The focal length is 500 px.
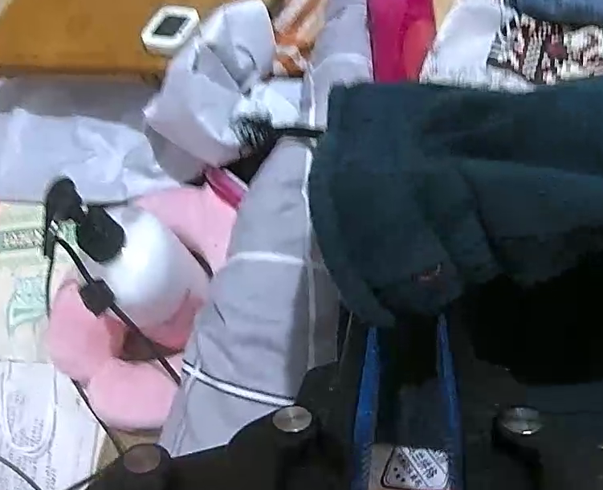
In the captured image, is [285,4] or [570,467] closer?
[570,467]

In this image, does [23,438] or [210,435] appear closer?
[210,435]

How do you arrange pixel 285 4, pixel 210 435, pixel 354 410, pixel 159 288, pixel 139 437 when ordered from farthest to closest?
pixel 285 4
pixel 139 437
pixel 159 288
pixel 210 435
pixel 354 410

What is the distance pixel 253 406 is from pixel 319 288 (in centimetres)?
7.3

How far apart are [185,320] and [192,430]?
0.286ft

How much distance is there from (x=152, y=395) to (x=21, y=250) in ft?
0.710

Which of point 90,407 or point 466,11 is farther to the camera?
point 90,407

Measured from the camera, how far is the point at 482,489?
0.064 m

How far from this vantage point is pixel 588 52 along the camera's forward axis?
12.20 inches

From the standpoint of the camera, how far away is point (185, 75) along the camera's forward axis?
32.6cm

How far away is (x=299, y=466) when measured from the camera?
0.074 metres

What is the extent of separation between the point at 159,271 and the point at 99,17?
0.276 m

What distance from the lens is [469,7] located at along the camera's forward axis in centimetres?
31.8

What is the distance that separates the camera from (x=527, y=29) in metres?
0.324

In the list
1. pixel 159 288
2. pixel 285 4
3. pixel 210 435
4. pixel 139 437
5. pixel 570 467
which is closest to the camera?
pixel 570 467

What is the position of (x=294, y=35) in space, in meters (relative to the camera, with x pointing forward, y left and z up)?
(0.429, 0.013, 0.191)

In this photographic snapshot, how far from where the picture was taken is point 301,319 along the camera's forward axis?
10.29 inches

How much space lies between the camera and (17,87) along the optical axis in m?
0.492

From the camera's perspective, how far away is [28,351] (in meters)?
0.393

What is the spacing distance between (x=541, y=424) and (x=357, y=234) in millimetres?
55

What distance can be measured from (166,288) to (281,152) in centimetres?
11.0

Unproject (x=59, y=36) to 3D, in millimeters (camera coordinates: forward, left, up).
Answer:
(406, 245, 188)

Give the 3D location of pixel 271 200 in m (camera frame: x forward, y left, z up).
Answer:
(0.294, 0.018, 0.026)
